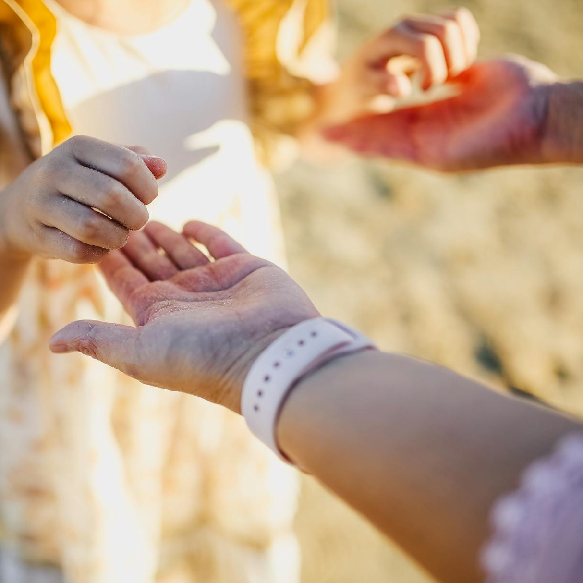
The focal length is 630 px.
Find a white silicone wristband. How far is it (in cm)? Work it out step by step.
Position in the image: (291, 370)
Edge pixels: (247, 425), (337, 321)
Span in the image = sqrt((337 - 247)^2 + (425 - 321)^2) = 138 px
Actual span ≈ 5.8 cm
Depth = focal length * actual span / span in the image = 630 * 5.8 / 138 = 26.5 cm
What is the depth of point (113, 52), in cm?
37.7
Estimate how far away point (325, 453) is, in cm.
24.6
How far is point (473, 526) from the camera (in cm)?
21.0
